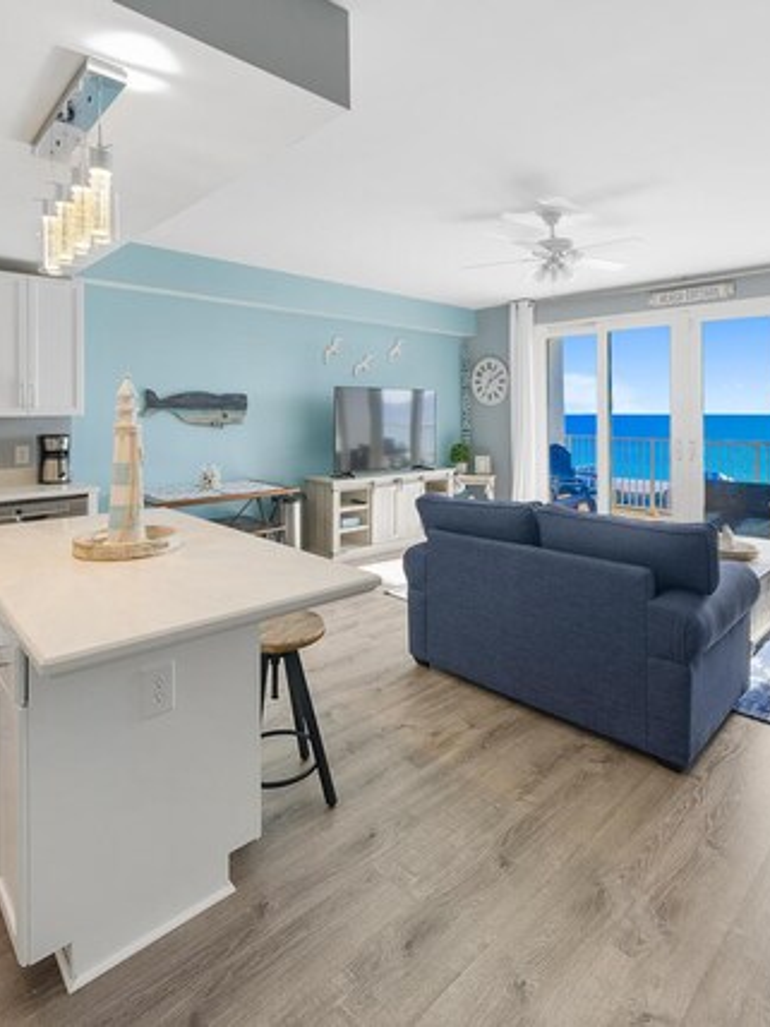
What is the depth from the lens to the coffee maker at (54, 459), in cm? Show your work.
Opposite edges: (54, 433), (54, 484)
True size across the line of sight ≈ 32.9 cm
Size in the image = 484 - 433 = 51 px
Focal length ≈ 630 px
Distance = focal length · true size / size in the image = 630 · 32.9 / 51 = 406.4 cm
